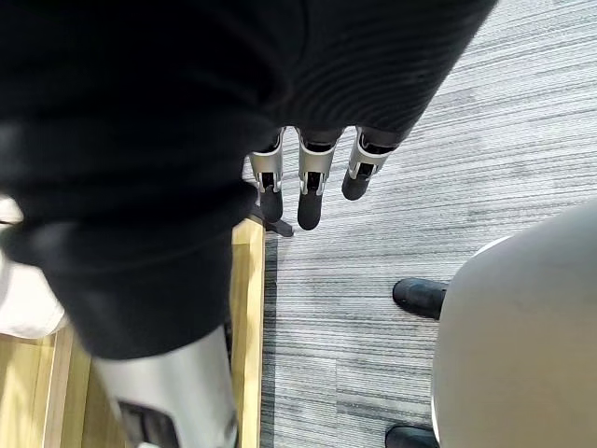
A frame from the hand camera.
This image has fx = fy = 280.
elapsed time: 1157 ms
Input: I'd like the distance from the camera to the floor @ (448, 112).
Output: 574 mm
Input: Looking at this photo, is the surface at (305, 151) farther from the camera than the surface at (489, 45)?
Output: no
Input: Range to the surface at (47, 295)?
Output: 218 mm
Input: From the camera, how far is the surface at (209, 416)?
Output: 66 mm
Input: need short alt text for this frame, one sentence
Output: A robot hand seen up close, with a smooth pale rounded object at the right.
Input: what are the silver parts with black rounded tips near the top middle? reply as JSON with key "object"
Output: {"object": "robot fingers"}
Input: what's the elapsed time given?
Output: 1157 ms
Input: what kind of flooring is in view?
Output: grey streaked carpet
